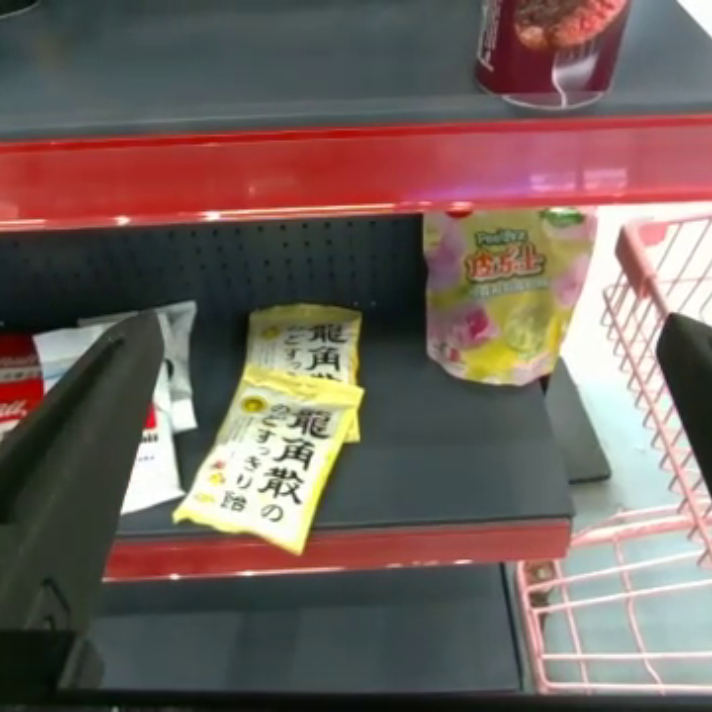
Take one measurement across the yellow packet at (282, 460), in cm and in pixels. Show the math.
Actual span: about 12.2 cm
Endpoints: (217, 435), (328, 478)
Span in the image = sqrt((328 - 217)^2 + (478 - 435)^2) = 119 px
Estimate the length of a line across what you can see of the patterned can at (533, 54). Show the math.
Actual span: about 6.0 cm
Endpoints: (477, 54), (618, 54)
Span in the image = 618 - 477 = 141 px
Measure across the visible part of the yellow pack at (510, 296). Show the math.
Actual span: about 15.4 cm
Endpoints: (428, 300), (580, 294)
Span in the image = sqrt((580 - 428)^2 + (300 - 294)^2) = 152 px
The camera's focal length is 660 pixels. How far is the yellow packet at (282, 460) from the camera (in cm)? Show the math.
Distance from the camera = focal length * actual span / span in the image = 660 * 12.2 / 119 = 67.7 cm
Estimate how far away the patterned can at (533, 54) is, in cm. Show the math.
Distance from the camera = focal length * actual span / span in the image = 660 * 6.0 / 141 = 28.1 cm
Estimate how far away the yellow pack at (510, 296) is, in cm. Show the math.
Distance from the camera = focal length * actual span / span in the image = 660 * 15.4 / 152 = 66.9 cm
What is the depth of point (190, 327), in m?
0.772
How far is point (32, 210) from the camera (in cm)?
30.2
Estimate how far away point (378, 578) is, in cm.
97.1
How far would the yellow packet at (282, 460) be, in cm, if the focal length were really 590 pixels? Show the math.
Distance from the camera = focal length * actual span / span in the image = 590 * 12.2 / 119 = 60.5 cm
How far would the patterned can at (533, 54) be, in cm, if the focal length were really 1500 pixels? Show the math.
Distance from the camera = focal length * actual span / span in the image = 1500 * 6.0 / 141 = 63.8 cm
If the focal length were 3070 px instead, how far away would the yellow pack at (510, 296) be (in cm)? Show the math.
Distance from the camera = focal length * actual span / span in the image = 3070 * 15.4 / 152 = 311.0 cm
